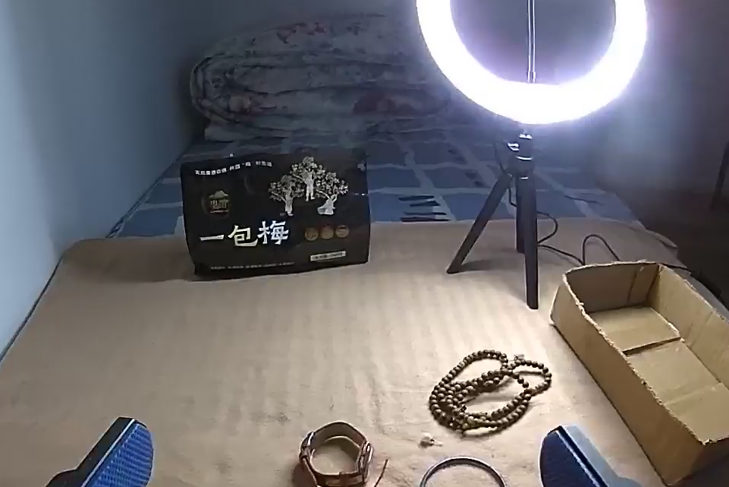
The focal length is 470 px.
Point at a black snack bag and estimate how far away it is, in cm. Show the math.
Position in the image: (258, 211)
Edge pixels: (184, 218), (368, 205)
Size in the image = √((368 − 184)² + (218 − 205)²) = 184 px
True size ≈ 22.9 cm
Depth = focal length × true size ÷ size in the image = 470 × 22.9 ÷ 184 = 58.5 cm
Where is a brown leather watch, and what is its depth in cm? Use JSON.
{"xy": [338, 431], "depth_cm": 36.8}
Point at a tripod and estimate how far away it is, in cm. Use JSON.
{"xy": [520, 167], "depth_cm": 49.3}
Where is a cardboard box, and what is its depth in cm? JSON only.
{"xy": [688, 383], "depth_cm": 38.0}
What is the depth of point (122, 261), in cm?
61.9
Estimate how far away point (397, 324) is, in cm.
50.0
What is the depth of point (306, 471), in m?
0.34
